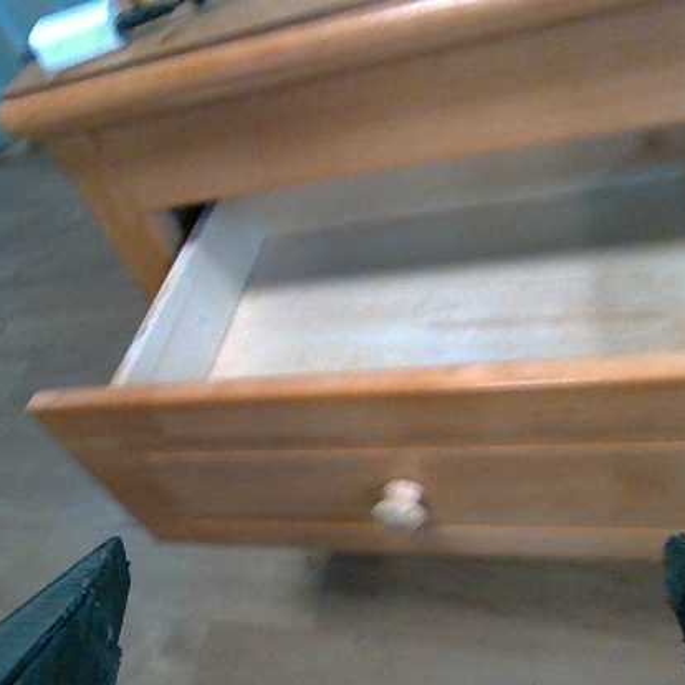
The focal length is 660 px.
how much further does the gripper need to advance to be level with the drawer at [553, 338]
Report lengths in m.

0.293

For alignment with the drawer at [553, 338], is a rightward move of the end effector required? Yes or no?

Yes

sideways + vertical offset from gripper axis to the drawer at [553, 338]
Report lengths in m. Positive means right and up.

[0.126, -0.096]

